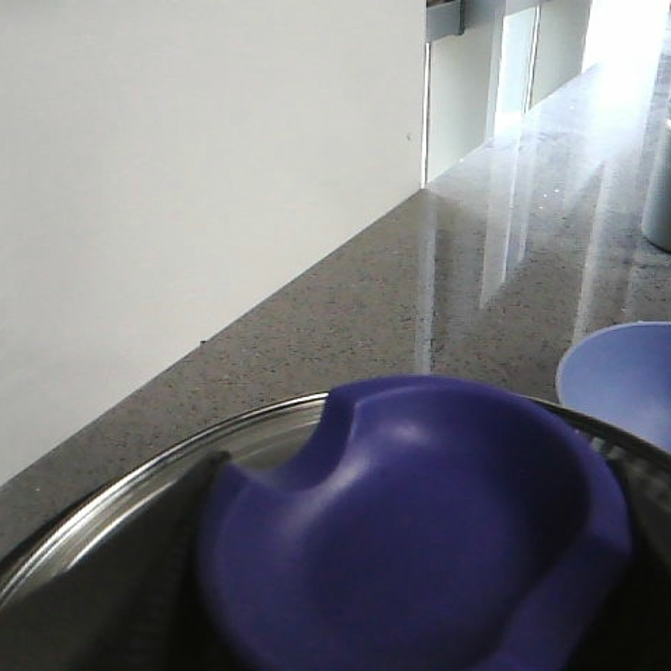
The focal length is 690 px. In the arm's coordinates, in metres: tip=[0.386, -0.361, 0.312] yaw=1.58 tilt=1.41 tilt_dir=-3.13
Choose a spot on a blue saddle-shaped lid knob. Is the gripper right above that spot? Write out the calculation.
Blue saddle-shaped lid knob: pixel (443, 530)
Spot straight below the gripper: (406, 503)
Error right in the picture ≈ 0.006 m
Error up in the picture ≈ -0.015 m
Picture right, in the arm's axes = (cos(yaw), sin(yaw)) = (cos(1.58), sin(1.58)) = (-0.009, 1.000)
Picture up, in the arm's axes = (-sin(yaw), cos(yaw)) = (-1.000, -0.009)
Move = error right × picture right + error up × picture up = 0.006 × (-0.009, 1.000) + (-0.015) × (-1.000, -0.009) = (0.015, 0.006) m
Goal = tip + move = (0.386, -0.361) + (0.015, 0.006) = (0.401, -0.355) m
Length of the move = √(0.015² + 0.006²) = 0.016 m
Lined up (within 0.02 m)? 0.016 < 0.02, so yes
